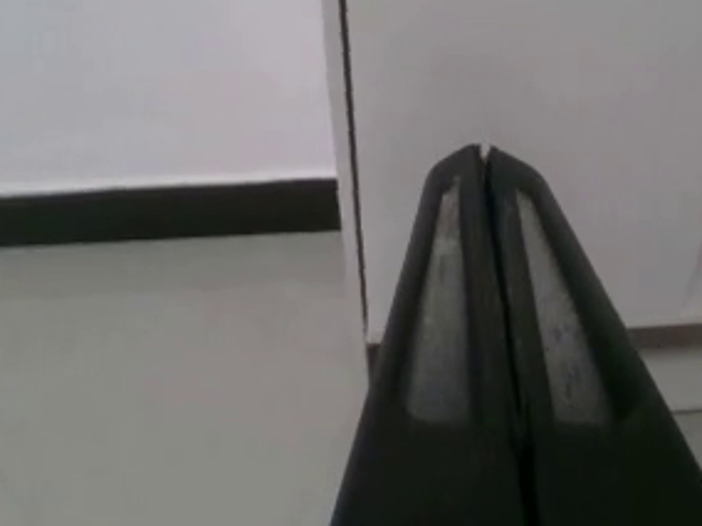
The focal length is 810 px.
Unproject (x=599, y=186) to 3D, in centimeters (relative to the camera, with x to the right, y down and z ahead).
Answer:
(13.2, -4.1, 42.3)

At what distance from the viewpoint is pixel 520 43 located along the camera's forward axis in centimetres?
35.7

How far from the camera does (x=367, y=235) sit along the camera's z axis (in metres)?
0.441

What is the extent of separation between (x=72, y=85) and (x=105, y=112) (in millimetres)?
31

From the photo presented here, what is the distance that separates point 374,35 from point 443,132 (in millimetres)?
65

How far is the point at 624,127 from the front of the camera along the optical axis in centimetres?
39.5

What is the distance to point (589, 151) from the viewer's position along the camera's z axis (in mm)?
404

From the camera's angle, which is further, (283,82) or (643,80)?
(283,82)

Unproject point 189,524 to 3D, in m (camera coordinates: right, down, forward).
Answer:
(-0.109, 0.176, 0.567)

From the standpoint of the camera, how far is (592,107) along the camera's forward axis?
0.385 metres

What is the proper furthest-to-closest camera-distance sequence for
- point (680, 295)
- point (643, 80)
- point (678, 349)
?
point (678, 349)
point (680, 295)
point (643, 80)

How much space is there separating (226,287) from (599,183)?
0.358 meters

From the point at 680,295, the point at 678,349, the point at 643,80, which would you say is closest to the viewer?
the point at 643,80

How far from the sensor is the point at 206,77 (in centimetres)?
62.0

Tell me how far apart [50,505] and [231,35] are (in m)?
0.354

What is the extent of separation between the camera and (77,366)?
2.124 ft

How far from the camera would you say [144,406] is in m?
0.624

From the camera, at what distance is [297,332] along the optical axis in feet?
2.149

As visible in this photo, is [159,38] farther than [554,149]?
Yes

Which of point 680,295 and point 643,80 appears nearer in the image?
point 643,80

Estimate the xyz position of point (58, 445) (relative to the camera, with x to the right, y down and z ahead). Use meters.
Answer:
(-0.211, 0.131, 0.608)

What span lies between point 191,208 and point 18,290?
0.514 feet

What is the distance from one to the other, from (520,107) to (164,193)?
1.259 feet
